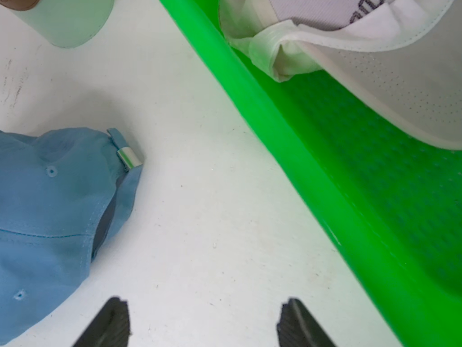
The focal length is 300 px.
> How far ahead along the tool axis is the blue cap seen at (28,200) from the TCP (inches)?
3.9 in
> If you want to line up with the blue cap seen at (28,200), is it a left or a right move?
left
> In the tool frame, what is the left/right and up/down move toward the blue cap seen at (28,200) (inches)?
left by 4.5 in, down by 1.3 in
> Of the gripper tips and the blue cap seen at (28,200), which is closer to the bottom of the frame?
the gripper tips
